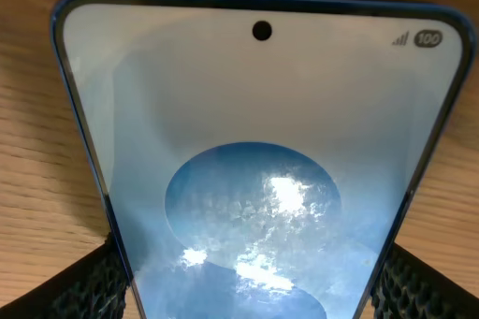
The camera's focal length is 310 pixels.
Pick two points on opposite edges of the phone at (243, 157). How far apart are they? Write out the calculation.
Actual size ≈ 7.6 cm
Endpoints: (87, 152), (425, 164)
Apparent size = √((425 - 87)² + (164 - 152)²) = 338 px
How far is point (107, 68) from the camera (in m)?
0.057
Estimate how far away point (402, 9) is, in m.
0.060
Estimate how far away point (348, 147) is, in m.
0.066
